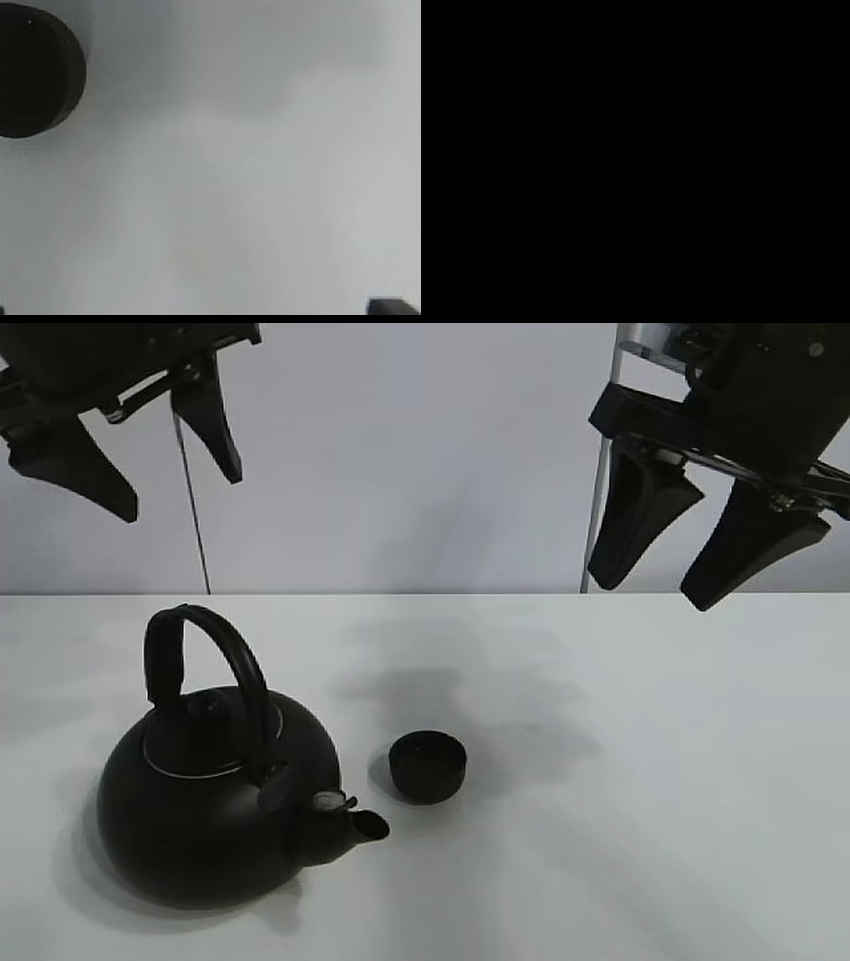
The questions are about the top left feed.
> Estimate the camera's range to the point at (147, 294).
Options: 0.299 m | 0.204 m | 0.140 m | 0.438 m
0.299 m
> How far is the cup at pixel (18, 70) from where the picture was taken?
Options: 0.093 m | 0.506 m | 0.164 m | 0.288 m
0.288 m
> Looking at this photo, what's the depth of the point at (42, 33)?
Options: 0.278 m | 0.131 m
0.278 m
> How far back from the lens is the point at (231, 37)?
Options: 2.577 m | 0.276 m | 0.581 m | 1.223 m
0.276 m
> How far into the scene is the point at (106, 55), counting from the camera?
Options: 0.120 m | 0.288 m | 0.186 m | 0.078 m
0.288 m
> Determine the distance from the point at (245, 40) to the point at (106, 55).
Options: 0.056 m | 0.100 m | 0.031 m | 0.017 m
0.056 m
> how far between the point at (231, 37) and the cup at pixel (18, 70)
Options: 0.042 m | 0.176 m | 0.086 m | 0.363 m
0.086 m
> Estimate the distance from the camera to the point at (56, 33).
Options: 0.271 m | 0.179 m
0.271 m
